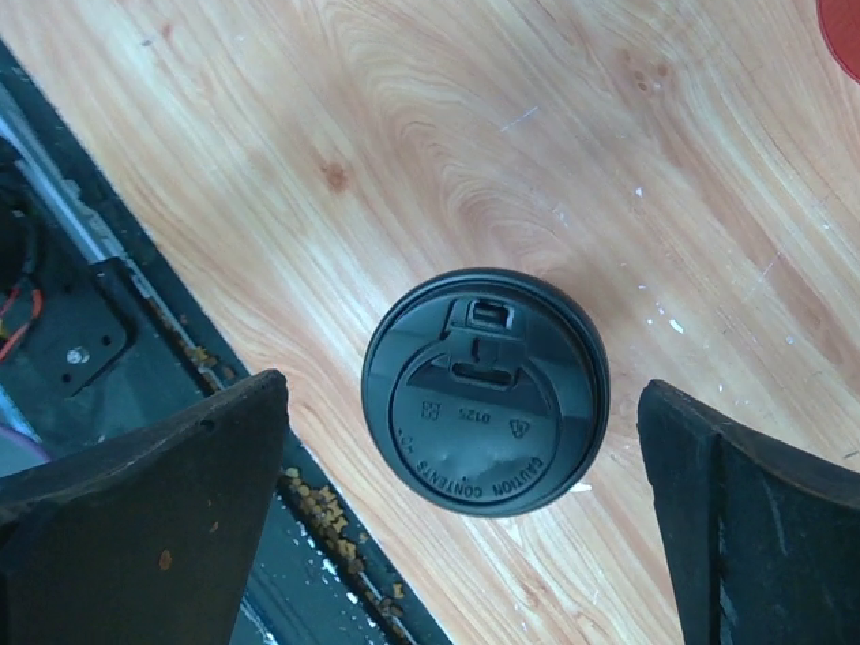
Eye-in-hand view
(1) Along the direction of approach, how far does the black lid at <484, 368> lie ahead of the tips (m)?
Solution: roughly 0.028 metres
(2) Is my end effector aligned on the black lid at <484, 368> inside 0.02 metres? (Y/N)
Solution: N
